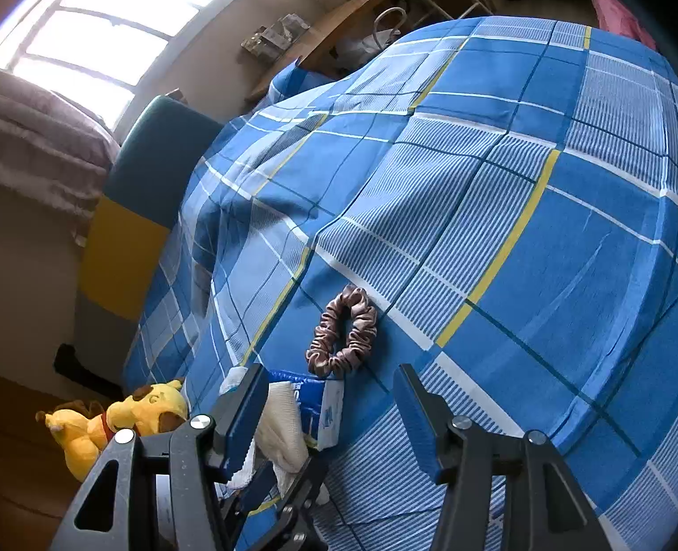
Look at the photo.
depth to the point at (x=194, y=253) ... 47.6 cm
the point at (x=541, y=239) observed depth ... 13.0 cm
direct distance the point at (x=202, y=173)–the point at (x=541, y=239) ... 73.2 cm
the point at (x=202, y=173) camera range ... 62.3 cm
